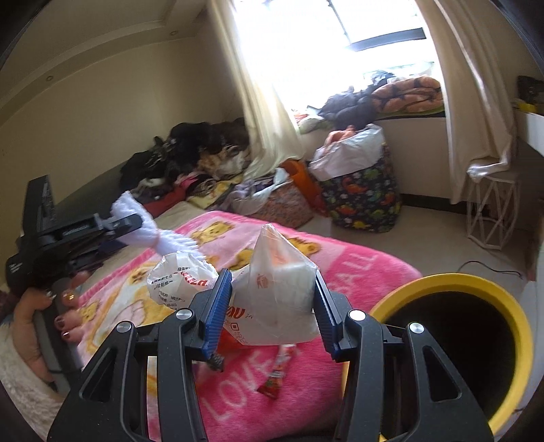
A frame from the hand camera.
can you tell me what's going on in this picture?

a black gripper is in front of crumpled whitish plastic over a pink patterned bed, while a hand on the left holds another black device, in a cluttered bedroom with a bright window.

What's the distance to the point at x=177, y=279 from the camera position? Report lengths in centimeters. Roughly is fine.

16

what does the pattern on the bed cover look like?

it's mostly pink with yellow and white shapes printed across it.

does the dinosaur-print fabric basket at x=364, y=190 exceed 200cm in distance from the camera
(yes/no)

no

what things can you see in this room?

there's a bed, some crumpled plastic, curtains by a bright window, a patterned fabric bin, piles of fabric and a hand holding a black device.

